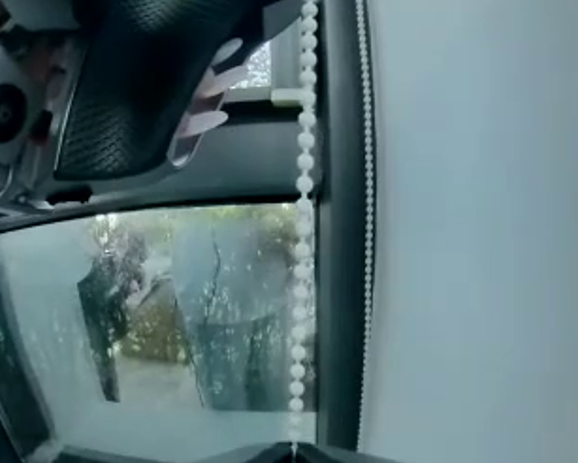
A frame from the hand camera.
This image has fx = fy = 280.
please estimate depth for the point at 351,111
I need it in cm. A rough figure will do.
About 21 cm from the camera.
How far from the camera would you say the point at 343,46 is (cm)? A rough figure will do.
Estimated at 21 cm.
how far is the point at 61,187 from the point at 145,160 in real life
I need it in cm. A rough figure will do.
It's about 3 cm.
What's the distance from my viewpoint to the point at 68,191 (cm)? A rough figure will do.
That's 9 cm.
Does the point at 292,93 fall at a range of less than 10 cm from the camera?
no
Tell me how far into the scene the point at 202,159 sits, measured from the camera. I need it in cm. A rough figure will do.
About 27 cm.
